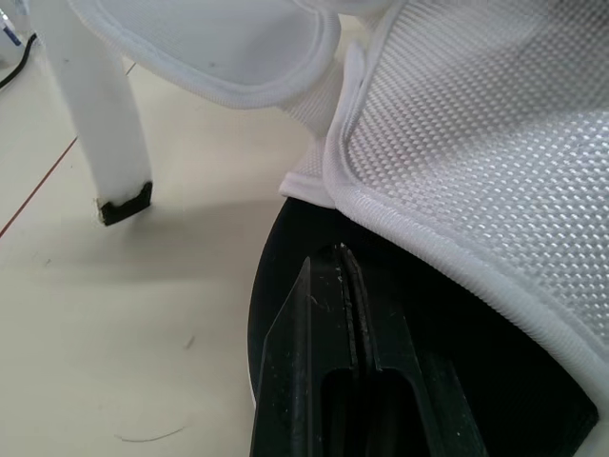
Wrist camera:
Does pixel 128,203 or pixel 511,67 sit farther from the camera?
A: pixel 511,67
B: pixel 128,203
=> B
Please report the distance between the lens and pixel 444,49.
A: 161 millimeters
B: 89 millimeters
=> B
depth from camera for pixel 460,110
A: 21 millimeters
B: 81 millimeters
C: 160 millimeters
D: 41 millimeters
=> B
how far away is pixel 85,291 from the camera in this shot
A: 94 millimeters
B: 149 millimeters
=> B
